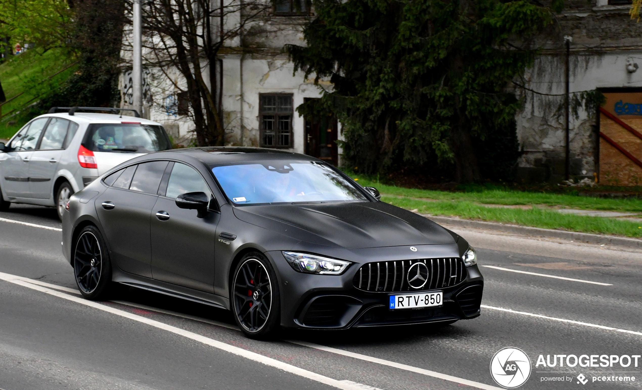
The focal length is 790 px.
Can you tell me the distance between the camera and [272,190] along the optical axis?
6.86 meters

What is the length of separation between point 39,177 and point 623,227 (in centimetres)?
1022

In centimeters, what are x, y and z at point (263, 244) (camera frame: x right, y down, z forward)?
(-44, 38, 597)

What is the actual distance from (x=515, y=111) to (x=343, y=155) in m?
5.09

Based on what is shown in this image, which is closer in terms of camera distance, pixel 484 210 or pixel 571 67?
pixel 484 210

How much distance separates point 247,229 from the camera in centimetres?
620

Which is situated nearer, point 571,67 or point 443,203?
point 443,203

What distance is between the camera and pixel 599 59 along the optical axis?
81.8ft

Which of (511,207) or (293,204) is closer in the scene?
(293,204)

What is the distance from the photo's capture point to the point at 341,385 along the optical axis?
5.03 metres

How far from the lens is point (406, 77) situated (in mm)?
22094

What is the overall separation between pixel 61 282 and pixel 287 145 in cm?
1994

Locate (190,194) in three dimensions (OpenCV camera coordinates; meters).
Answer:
(-1.09, -0.01, 6.59)

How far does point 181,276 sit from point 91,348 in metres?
1.08

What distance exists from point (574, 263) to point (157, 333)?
6739 millimetres

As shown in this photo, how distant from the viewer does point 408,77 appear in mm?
22047

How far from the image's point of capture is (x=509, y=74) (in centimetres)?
2122

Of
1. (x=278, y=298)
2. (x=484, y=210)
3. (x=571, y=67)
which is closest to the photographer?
(x=278, y=298)

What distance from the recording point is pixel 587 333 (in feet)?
22.0

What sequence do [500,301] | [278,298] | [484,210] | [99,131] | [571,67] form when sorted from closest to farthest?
1. [278,298]
2. [500,301]
3. [99,131]
4. [484,210]
5. [571,67]

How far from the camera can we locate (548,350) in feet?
20.0

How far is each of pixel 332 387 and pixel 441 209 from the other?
1135 cm

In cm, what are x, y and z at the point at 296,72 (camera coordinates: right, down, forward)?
(-84, -413, 2662)
